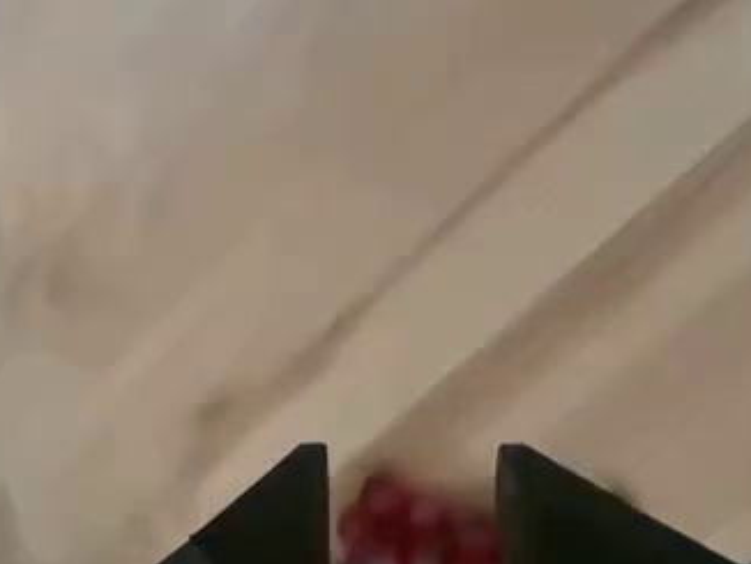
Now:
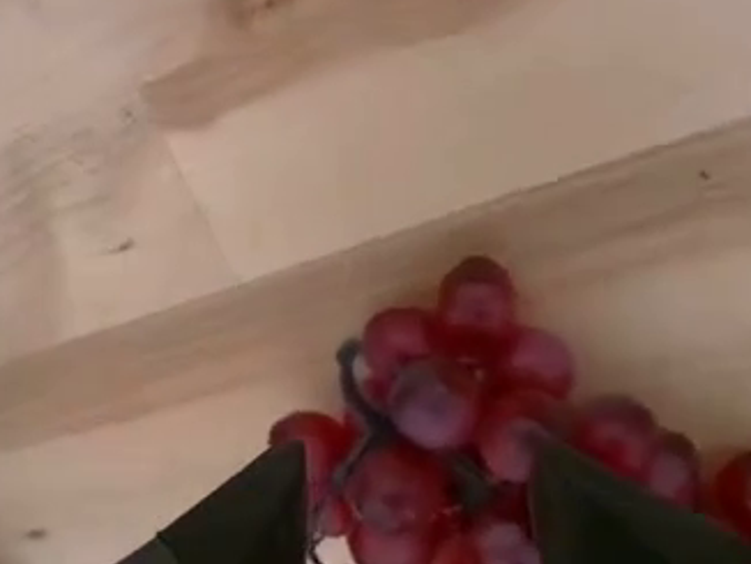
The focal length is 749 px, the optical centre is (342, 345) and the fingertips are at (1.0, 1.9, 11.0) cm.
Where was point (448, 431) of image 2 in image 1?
out of view
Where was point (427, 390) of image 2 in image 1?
[373, 557]
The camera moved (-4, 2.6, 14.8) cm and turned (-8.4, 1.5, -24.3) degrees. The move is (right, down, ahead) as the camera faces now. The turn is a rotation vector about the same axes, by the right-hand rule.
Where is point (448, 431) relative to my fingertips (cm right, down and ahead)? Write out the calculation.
In image 1: out of view, so can't triangulate
Estimated depth ≈ 14.2 cm
Right of the camera = (x − centre x) × depth ÷ focal length = (448 − 342) × 14.2 ÷ 749 = 2.0 cm
Down from the camera = (y − centre y) × depth ÷ focal length = (431 − 345) × 14.2 ÷ 749 = 1.6 cm
Offset = (right, down, depth) − fingertips = (2.0, 1.6, 14.2) − (1.0, 1.9, 11.0) = (1.0, -0.3, 3.2) cm
Is that point where the fingertips would close? no
